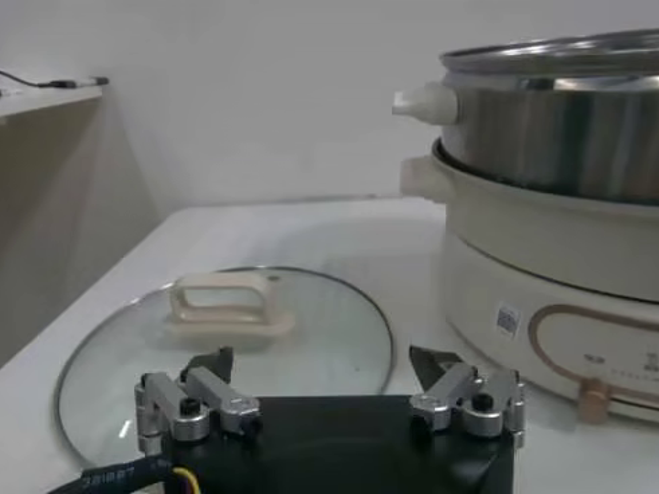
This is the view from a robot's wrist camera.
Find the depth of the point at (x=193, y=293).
roughly 0.389m
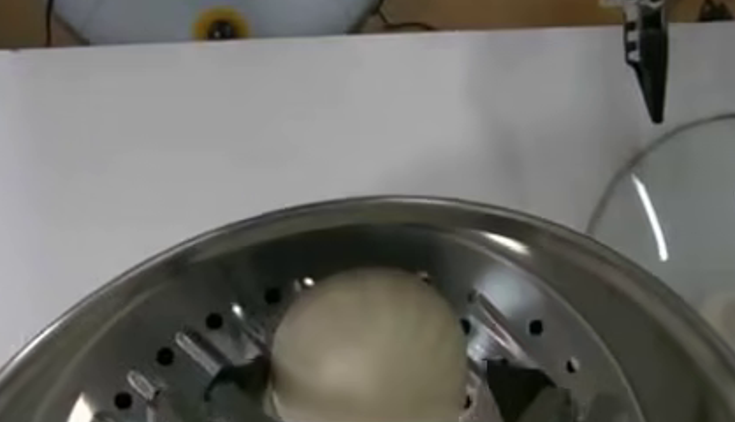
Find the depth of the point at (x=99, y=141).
roughly 0.351m
